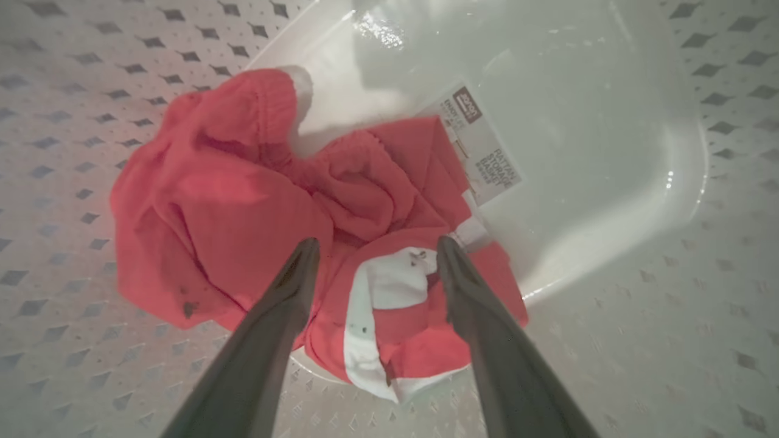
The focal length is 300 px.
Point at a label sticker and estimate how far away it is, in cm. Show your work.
Pixel: (490, 171)
Opposite edges: (440, 97), (503, 192)
Apparent size = sqrt((503 - 440)^2 + (192 - 97)^2) = 114 px
Actual size ≈ 6.2 cm
Distance = focal length * actual size / apparent size = 300 * 6.2 / 114 = 16.3 cm
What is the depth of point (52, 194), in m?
0.111
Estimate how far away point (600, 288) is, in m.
0.165
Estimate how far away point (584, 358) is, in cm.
14.8
